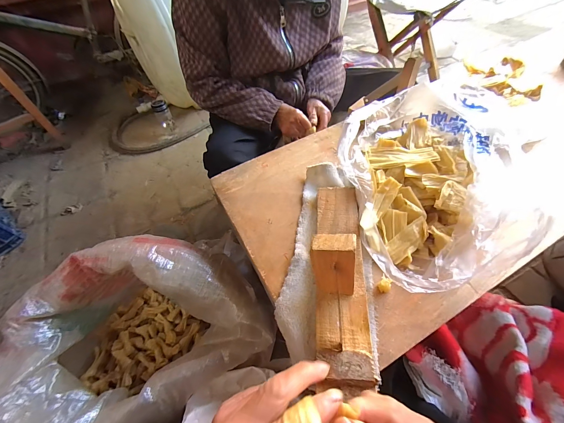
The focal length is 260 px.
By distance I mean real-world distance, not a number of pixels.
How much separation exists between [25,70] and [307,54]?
1.715 meters

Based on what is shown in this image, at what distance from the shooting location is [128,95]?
161.0 cm

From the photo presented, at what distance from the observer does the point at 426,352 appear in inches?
23.02

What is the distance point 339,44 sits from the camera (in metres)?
0.775

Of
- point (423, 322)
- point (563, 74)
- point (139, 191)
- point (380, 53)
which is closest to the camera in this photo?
point (423, 322)

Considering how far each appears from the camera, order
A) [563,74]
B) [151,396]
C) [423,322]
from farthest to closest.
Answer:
[563,74]
[151,396]
[423,322]

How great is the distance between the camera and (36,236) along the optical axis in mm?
1017

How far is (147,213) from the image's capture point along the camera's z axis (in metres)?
1.063

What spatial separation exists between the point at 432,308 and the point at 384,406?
168 mm

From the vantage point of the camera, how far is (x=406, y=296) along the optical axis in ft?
1.071

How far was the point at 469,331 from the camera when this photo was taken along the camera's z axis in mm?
618

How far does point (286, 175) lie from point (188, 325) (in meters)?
0.410

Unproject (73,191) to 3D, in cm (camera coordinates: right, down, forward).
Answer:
(-90.5, -8.7, 112.9)

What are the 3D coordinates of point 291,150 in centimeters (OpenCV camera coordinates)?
(1.8, -12.1, 51.7)

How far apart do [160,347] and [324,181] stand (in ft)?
1.594

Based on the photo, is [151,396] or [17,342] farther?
[17,342]

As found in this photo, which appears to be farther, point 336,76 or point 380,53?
point 380,53

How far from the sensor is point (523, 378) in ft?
1.628

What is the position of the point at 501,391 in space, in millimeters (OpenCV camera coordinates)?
(454, 374, 540)

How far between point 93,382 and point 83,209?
0.760 meters

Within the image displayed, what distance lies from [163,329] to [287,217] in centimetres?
41.2

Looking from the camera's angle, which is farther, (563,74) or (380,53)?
(380,53)

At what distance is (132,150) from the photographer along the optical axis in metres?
1.278
